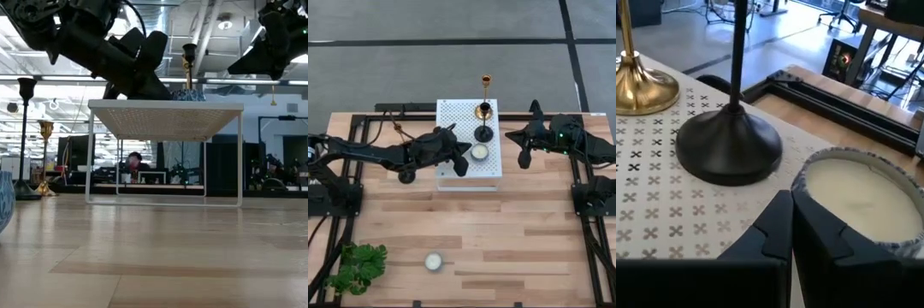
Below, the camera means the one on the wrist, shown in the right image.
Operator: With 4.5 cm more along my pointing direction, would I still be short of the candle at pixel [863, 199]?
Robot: Nope
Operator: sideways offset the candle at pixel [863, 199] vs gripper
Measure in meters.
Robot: Right 0.038 m
